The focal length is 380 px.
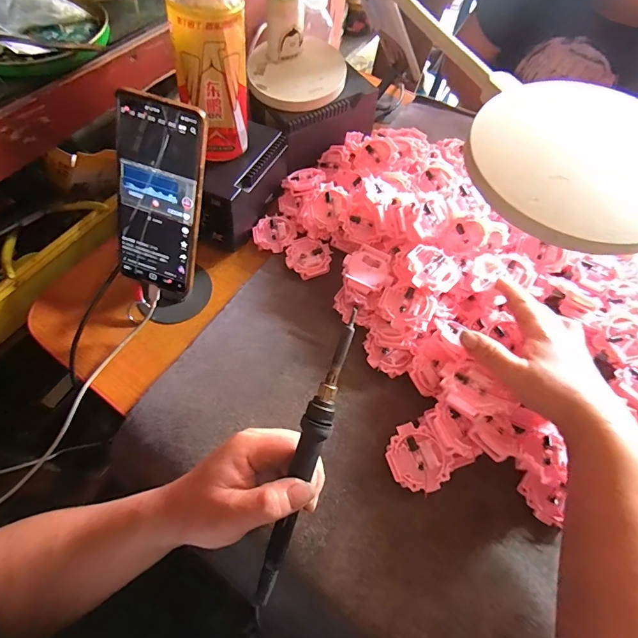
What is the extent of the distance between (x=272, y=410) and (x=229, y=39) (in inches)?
13.26

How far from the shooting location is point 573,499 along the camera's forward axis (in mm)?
305

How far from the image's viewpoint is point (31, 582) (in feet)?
0.92

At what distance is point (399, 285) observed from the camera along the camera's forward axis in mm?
399

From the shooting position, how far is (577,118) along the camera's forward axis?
0.23 m

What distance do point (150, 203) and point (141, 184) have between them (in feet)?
0.06

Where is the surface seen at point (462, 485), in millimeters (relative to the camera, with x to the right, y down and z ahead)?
(126, 146, 357)

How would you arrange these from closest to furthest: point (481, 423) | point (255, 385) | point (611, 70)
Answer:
1. point (481, 423)
2. point (255, 385)
3. point (611, 70)

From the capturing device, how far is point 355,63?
990 millimetres

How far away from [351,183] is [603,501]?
1.249 feet

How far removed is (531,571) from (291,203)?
1.417 feet

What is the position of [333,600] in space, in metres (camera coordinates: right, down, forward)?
(0.010, 0.216, 0.308)

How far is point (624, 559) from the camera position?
10.40 inches

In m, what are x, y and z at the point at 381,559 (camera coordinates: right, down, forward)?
(0.048, 0.191, 0.320)

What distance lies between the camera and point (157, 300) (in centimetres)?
37.0

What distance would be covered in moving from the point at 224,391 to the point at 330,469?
12.2cm

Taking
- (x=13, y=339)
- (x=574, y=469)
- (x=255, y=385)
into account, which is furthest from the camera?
(x=13, y=339)

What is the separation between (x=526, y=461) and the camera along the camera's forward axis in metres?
0.35

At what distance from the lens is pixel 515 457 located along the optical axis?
1.171 ft

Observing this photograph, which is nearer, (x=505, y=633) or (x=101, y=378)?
(x=505, y=633)

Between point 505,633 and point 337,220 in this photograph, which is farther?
point 337,220

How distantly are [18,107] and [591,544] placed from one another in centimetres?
54.8

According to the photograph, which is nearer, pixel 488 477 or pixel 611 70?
pixel 488 477
